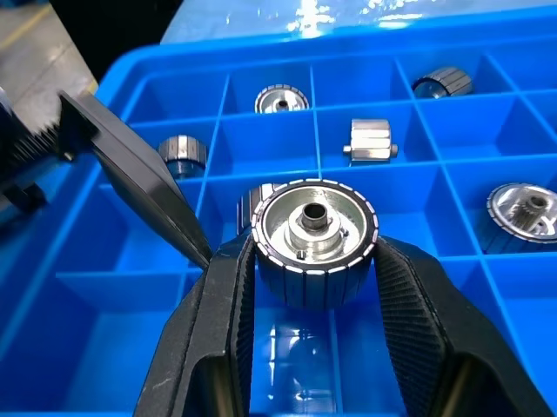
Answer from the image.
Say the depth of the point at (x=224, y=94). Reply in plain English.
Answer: Roughly 20.3 cm.
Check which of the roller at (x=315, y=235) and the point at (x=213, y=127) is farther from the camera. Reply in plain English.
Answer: Looks like the point at (x=213, y=127).
